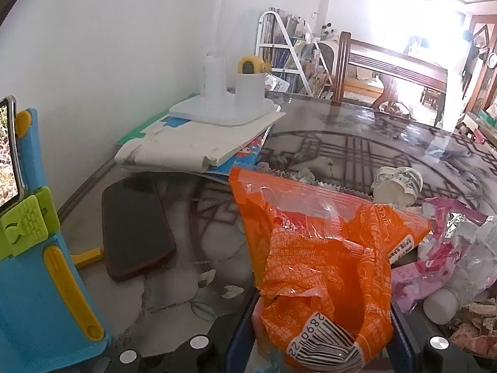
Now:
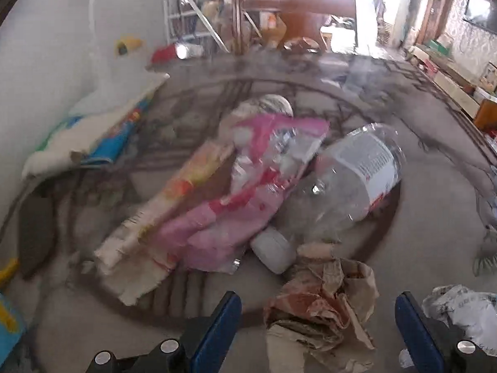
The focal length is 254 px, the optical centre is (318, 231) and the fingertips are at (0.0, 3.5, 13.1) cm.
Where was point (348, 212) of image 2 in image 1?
[485, 282]
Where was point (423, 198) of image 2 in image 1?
out of view
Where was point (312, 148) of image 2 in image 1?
[476, 233]
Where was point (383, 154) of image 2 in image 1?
out of view
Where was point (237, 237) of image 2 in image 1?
[425, 293]
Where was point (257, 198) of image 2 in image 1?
[445, 266]
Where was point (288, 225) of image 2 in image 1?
[454, 287]
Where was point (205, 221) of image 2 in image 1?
[412, 277]
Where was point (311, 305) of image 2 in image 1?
[494, 346]
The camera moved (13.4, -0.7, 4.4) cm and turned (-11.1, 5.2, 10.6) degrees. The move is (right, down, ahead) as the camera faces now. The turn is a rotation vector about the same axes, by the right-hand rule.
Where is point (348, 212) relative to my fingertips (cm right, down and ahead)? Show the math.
In image 1: (485, 282)
Lens distortion: too large to triangulate
Depth by eye ≈ 19.3 cm
Right of the camera = (x - centre x) * depth / focal length = (348 - 318) * 19.3 / 254 = 2.3 cm
Down from the camera = (y - centre y) * depth / focal length = (212 - 231) * 19.3 / 254 = -1.4 cm
Offset = (right, down, depth) - fingertips = (2.3, -1.4, 19.3) - (0.0, 3.5, 13.1) = (2.3, -4.9, 6.2) cm
Is that point where the fingertips would close? no
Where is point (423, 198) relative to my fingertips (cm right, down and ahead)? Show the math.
In image 1: out of view, so can't triangulate
Depth by eye ≈ 25.6 cm
Right of the camera ≈ 11.2 cm
Down from the camera ≈ -3.5 cm
Offset = (right, down, depth) - fingertips = (11.2, -3.5, 25.6) - (0.0, 3.5, 13.1) = (11.2, -7.0, 12.5) cm
Is that point where the fingertips would close? no
